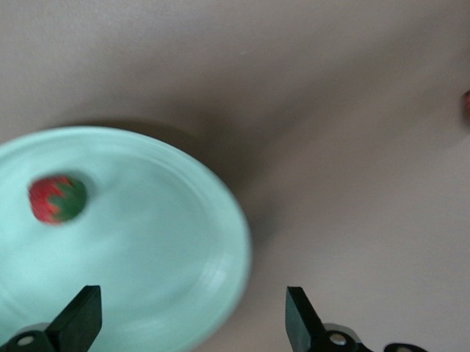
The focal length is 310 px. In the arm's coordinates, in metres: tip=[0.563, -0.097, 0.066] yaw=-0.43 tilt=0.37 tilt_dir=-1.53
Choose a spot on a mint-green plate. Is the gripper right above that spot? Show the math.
Mint-green plate: at (159, 236)
Where the gripper would land: (183, 223)
Offset right in the image ≈ -0.019 m
Offset up in the image ≈ -0.010 m
Image right, in the arm's axes = (cos(yaw), sin(yaw)) = (cos(-0.43), sin(-0.43)) = (0.909, -0.417)
Image up, in the arm's axes = (-sin(yaw), cos(yaw)) = (0.417, 0.909)
Move = offset right × image right + offset up × image up = -0.019 × (0.909, -0.417) + (-0.010) × (0.417, 0.909) = (-0.021, -0.001) m
New position = tip + move = (0.563, -0.097) + (-0.021, -0.001) = (0.542, -0.098) m
Length of the move = √((-0.021)² + (-0.001)²) = 0.021 m
Lined up (within 0.02 m)? 0.021 ≥ 0.02, so no
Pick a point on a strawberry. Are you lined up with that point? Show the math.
Strawberry: at (56, 196)
Where the gripper would land: (183, 223)
Offset right in the image ≈ -0.075 m
Offset up in the image ≈ 0.038 m
Image right, in the arm's axes = (cos(yaw), sin(yaw)) = (cos(-0.43), sin(-0.43)) = (0.909, -0.417)
Image up, in the arm's axes = (-sin(yaw), cos(yaw)) = (0.417, 0.909)
Move = offset right × image right + offset up × image up = -0.075 × (0.909, -0.417) + 0.038 × (0.417, 0.909) = (-0.052, 0.066) m
New position = tip + move = (0.563, -0.097) + (-0.052, 0.066) = (0.511, -0.031) m
Length of the move = √((-0.052)² + 0.066²) = 0.084 m
Lined up (within 0.02 m)? 0.084 ≥ 0.02, so no
